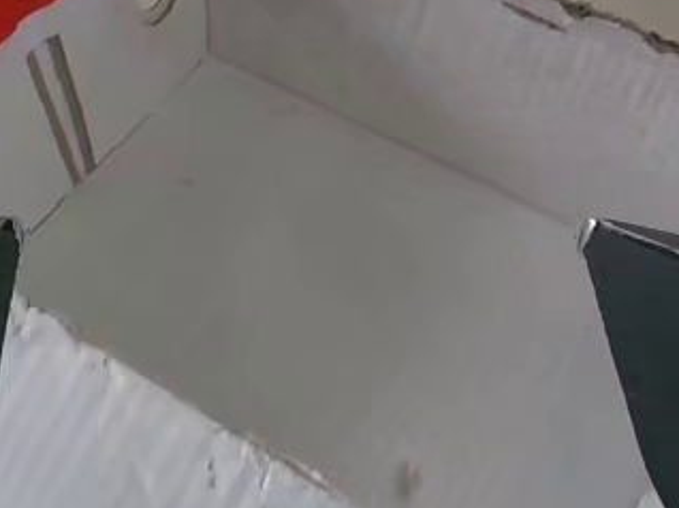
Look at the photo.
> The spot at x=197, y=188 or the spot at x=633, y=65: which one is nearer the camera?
spot at x=633, y=65
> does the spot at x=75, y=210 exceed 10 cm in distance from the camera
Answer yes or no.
yes
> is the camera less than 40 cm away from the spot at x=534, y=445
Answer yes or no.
yes
